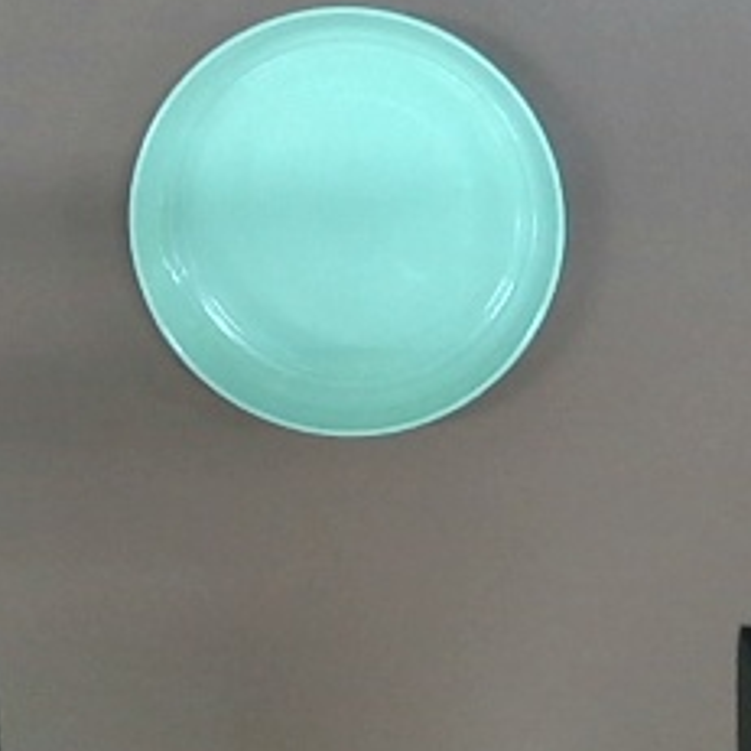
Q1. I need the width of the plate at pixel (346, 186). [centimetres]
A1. It measures about 19.7 cm.

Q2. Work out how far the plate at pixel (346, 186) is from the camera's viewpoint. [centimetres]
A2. I'd estimate 59.1 cm.

